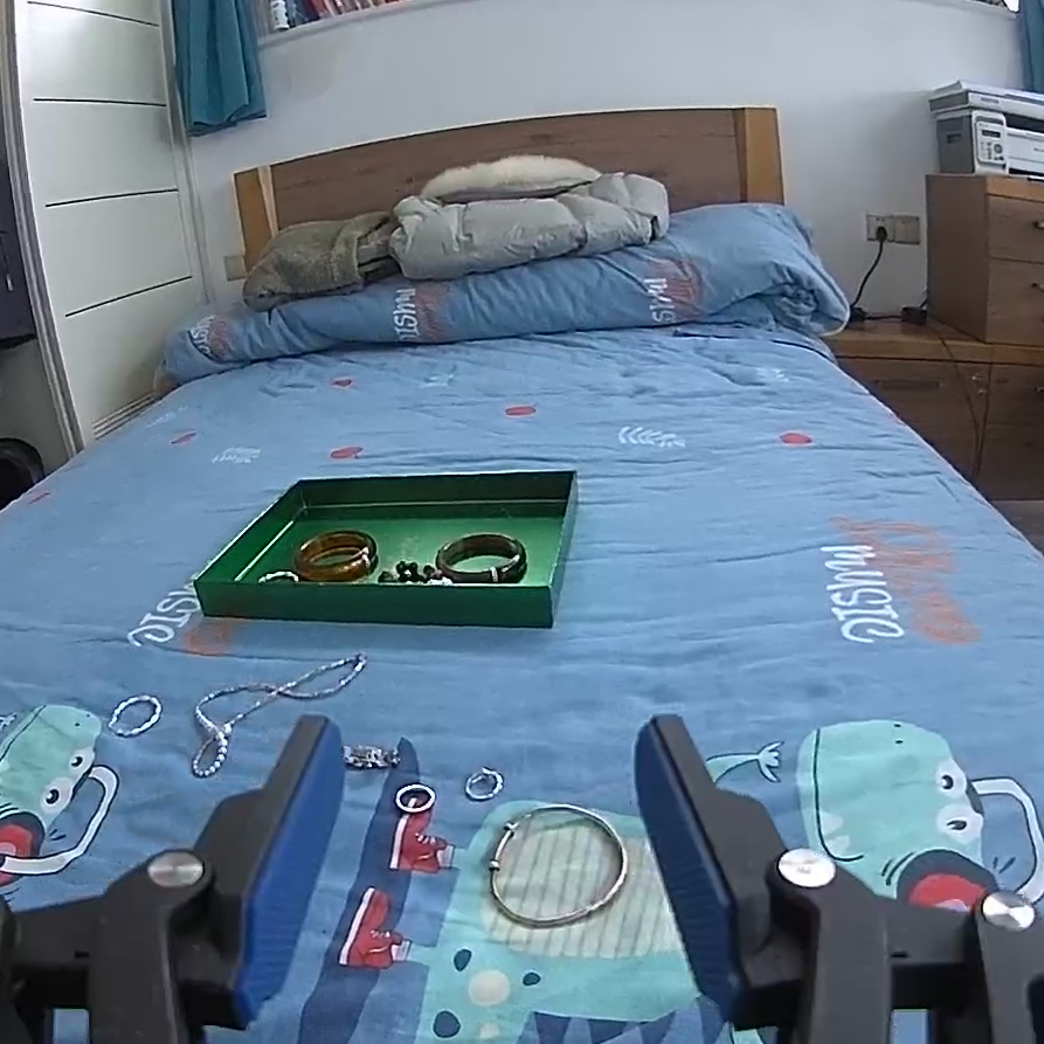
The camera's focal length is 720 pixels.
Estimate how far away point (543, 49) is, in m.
1.643
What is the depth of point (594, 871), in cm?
32.7
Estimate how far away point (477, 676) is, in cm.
47.1
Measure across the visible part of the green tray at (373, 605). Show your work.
Physical size: about 31.3 cm
Edge pixels: (222, 549), (568, 549)
Apparent size = 568 - 222 = 346 px
